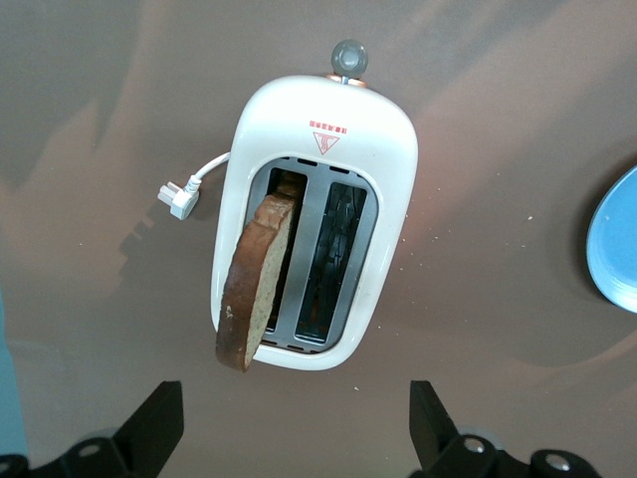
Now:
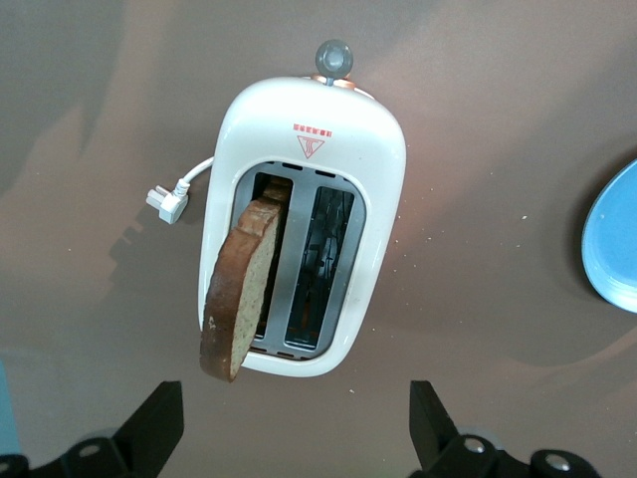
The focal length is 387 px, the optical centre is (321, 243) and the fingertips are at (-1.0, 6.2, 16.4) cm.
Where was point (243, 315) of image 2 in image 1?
[258, 306]
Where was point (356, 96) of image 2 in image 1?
[372, 94]
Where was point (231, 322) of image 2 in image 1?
[248, 311]
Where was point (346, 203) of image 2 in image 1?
[356, 201]
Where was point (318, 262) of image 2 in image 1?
[328, 258]
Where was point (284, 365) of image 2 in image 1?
[293, 359]
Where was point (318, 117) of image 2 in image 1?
[333, 114]
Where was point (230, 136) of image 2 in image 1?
[247, 132]
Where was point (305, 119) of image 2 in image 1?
[321, 117]
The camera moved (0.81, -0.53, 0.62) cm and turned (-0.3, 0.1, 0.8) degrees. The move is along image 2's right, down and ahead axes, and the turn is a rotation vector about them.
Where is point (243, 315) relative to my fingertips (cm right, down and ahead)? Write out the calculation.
Same point in image 1: (258, 306)
Lens distortion: small
Without the rotation = (258, 306) rotated by (0.3, -0.1, -0.8) degrees = (258, 305)
Parallax in x = 258 - 243 = 15 px
Pixels from centre = 258 - 321 = -63 px
Depth = (focal length * move right - pixels from centre * move ahead) / parallax = (387 * 0.81 - (-63) * 0.62) / 15 = (313.47 - (-39.06)) / 15 = 352.53 / 15 = 23.5 cm
Right of the camera = (x - centre x) * depth / focal length = (243 - 321) * 23.5 / 387 = -4.7 cm
Down from the camera = (y - centre y) * depth / focal length = (315 - 243) * 23.5 / 387 = 4.4 cm
From the fingertips = (right, down, depth) - fingertips = (-4.7, 4.4, 23.5) - (-1.0, 6.2, 16.4) = (-3.7, -1.8, 7.1) cm
Is that point where the fingertips would close? no
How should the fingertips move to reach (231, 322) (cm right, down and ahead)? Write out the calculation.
Same point in image 1: (248, 311)
Lens distortion: small
Without the rotation = (248, 311) rotated by (0.3, -0.1, -0.8) degrees = (248, 310)
Parallax in x = 248 - 231 = 17 px
Pixels from centre = 248 - 321 = -73 px
Depth = (focal length * move right - pixels from centre * move ahead) / parallax = (387 * 0.81 - (-73) * 0.62) / 17 = (313.47 - (-45.26)) / 17 = 358.73 / 17 = 21.1 cm
Right of the camera = (x - centre x) * depth / focal length = (231 - 321) * 21.1 / 387 = -4.9 cm
Down from the camera = (y - centre y) * depth / focal length = (322 - 243) * 21.1 / 387 = 4.3 cm
From the fingertips = (right, down, depth) - fingertips = (-4.9, 4.3, 21.1) - (-1.0, 6.2, 16.4) = (-3.9, -1.9, 4.7) cm
Is that point where the fingertips would close? no
